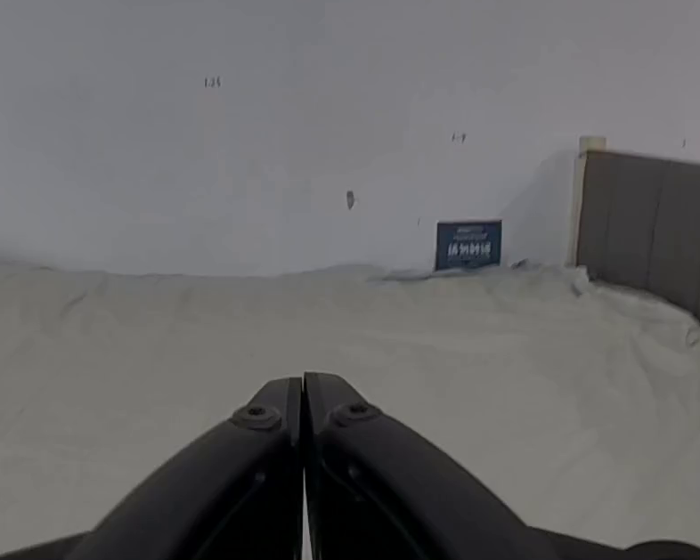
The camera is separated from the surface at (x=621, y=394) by 640 millimeters.
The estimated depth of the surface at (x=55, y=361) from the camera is 698 millimeters.
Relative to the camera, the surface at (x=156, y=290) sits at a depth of 1052 millimeters.
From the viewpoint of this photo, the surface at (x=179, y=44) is 1079 millimeters away.
